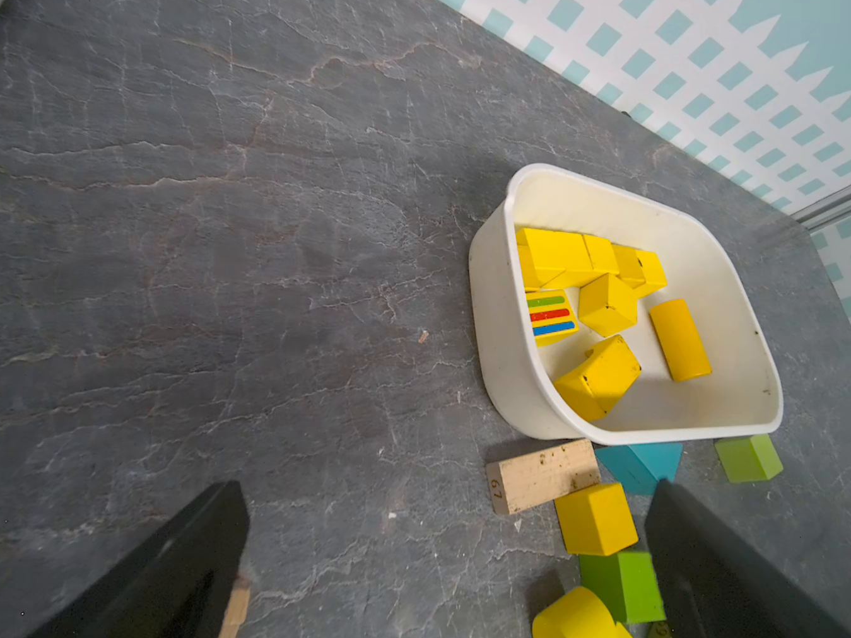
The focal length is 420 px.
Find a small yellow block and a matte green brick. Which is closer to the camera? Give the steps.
Small yellow block: at (594, 510), depth: about 23.1 cm
Matte green brick: at (749, 458), depth: about 33.1 cm
Comparison: 23.1 < 33.1
Closer: small yellow block
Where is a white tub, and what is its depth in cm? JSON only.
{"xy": [728, 402], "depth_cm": 32.6}
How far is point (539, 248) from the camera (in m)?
0.294
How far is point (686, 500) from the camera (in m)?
0.086
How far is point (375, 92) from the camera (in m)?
0.320
